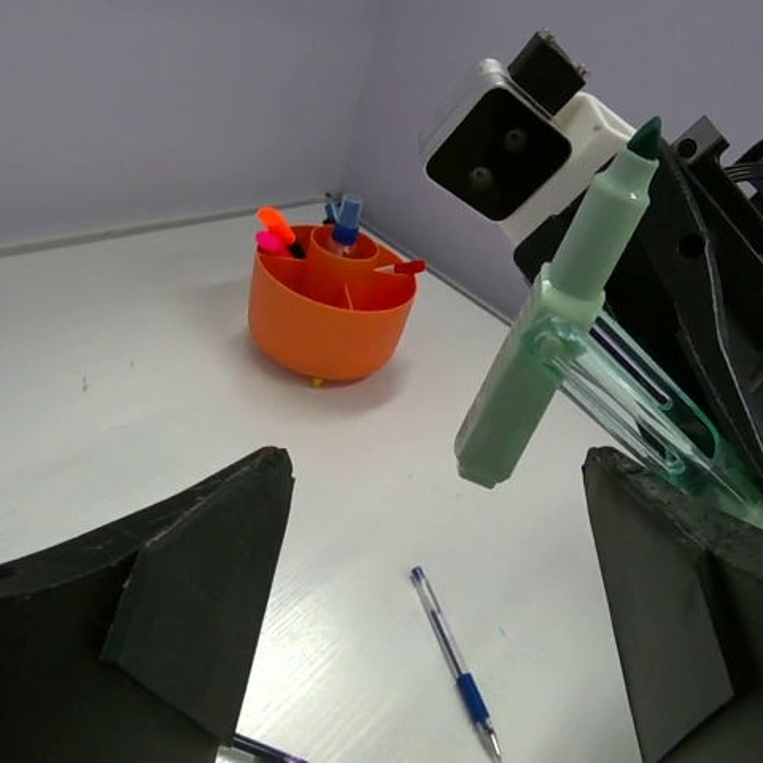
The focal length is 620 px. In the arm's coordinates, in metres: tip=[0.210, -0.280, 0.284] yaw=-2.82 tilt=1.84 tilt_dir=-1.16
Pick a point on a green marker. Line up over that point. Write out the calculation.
Green marker: pixel (514, 396)
Going straight down, the gripper lands at: (436, 458)
Offset right in the image ~ 0.008 m
Offset up in the image ~ -0.011 m (measured in the arm's xy plane; from this camera angle, the point appears above the landing spot)
Image right, in the arm's axes = (cos(yaw), sin(yaw)) = (cos(-2.82), sin(-2.82)) = (-0.949, -0.316)
Image up, in the arm's axes = (-sin(yaw), cos(yaw)) = (0.316, -0.949)
Move = offset right * image right + offset up * image up = 0.008 * (-0.949, -0.316) + (-0.011) * (0.316, -0.949) = (-0.011, 0.008) m
Target = tip + move = (0.210, -0.280) + (-0.011, 0.008) = (0.199, -0.272) m
Length of the move = sqrt((-0.011)**2 + 0.008**2) = 0.014 m
Lined up before the move (within 0.02 m)? 0.014 < 0.02, so yes
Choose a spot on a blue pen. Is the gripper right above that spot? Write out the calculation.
Blue pen: pixel (464, 682)
Going straight down, the gripper lands at: (436, 458)
Offset right in the image ~ 0.096 m
Offset up in the image ~ 0.105 m (measured in the arm's xy plane; from this camera angle, the point appears below the landing spot)
Image right, in the arm's axes = (cos(yaw), sin(yaw)) = (cos(-2.82), sin(-2.82)) = (-0.949, -0.316)
Image up, in the arm's axes = (-sin(yaw), cos(yaw)) = (0.316, -0.949)
Move = offset right * image right + offset up * image up = 0.096 * (-0.949, -0.316) + 0.105 * (0.316, -0.949) = (-0.058, -0.130) m
Target = tip + move = (0.210, -0.280) + (-0.058, -0.130) = (0.152, -0.410) m
Length of the move = sqrt((-0.058)**2 + (-0.130)**2) = 0.142 m
Lined up (within 0.02 m)? 0.142 >= 0.02, so no
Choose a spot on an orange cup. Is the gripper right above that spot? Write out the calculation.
Orange cup: pixel (331, 318)
Going straight down, the gripper lands at: (436, 458)
Offset right in the image ~ -0.051 m
Offset up in the image ~ 0.351 m
Image right, in the arm's axes = (cos(yaw), sin(yaw)) = (cos(-2.82), sin(-2.82)) = (-0.949, -0.316)
Image up, in the arm's axes = (-sin(yaw), cos(yaw)) = (0.316, -0.949)
Move = offset right * image right + offset up * image up = -0.051 * (-0.949, -0.316) + 0.351 * (0.316, -0.949) = (0.159, -0.317) m
Target = tip + move = (0.210, -0.280) + (0.159, -0.317) = (0.369, -0.597) m
Length of the move = sqrt(0.159**2 + (-0.317)**2) = 0.355 m
Lined up (within 0.02 m)? 0.355 >= 0.02, so no
